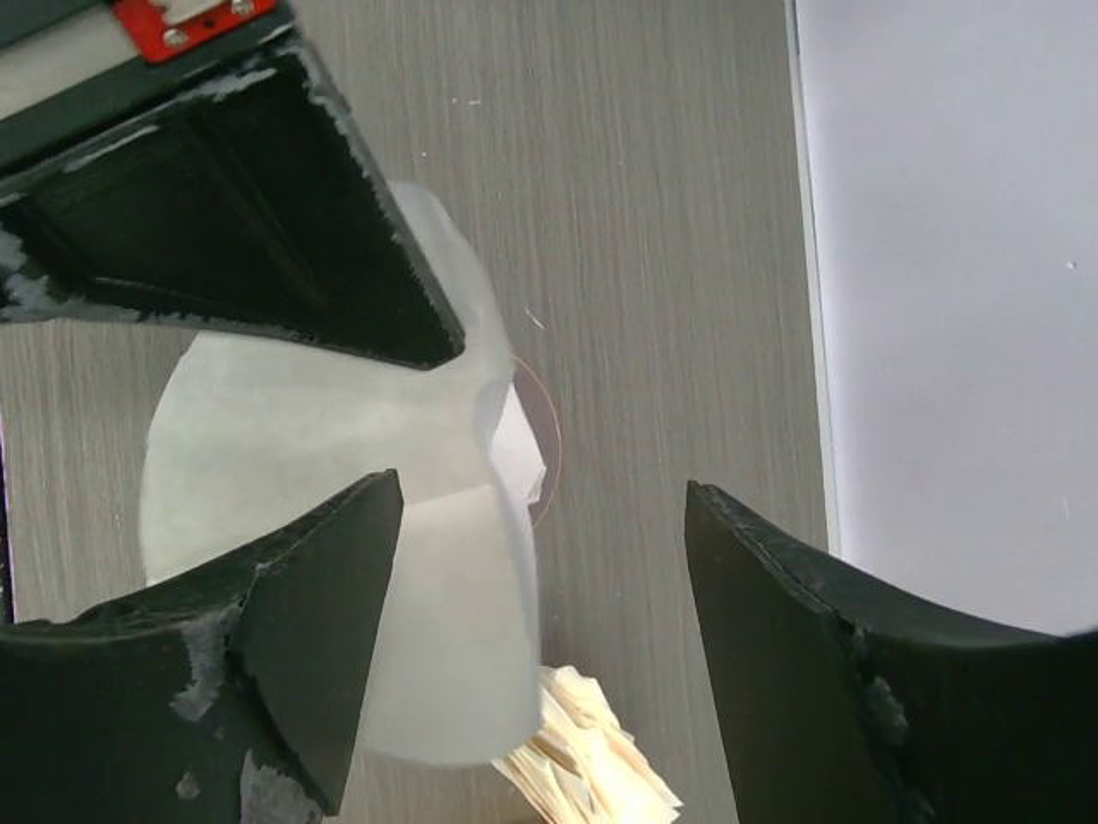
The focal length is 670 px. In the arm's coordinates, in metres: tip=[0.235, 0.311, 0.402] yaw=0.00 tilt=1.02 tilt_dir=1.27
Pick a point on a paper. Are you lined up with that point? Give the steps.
Paper: at (265, 428)
Going straight down, the gripper lands at: (503, 488)
Gap right in the picture ≈ -0.055 m
Gap up in the picture ≈ 0.013 m
Picture right, in the arm's axes = (cos(yaw), sin(yaw)) = (cos(0.00), sin(0.00)) = (1.000, 0.000)
Picture up, in the arm's axes = (-sin(yaw), cos(yaw)) = (0.000, 1.000)
Move = gap right × picture right + gap up × picture up = -0.055 × (1.000, 0.000) + 0.013 × (0.000, 1.000) = (-0.055, 0.013) m
Goal = tip + move = (0.235, 0.311) + (-0.055, 0.013) = (0.180, 0.324) m
Length of the move = √((-0.055)² + 0.013²) = 0.057 m
Lined up (within 0.02 m)? 0.057 ≥ 0.02, so no
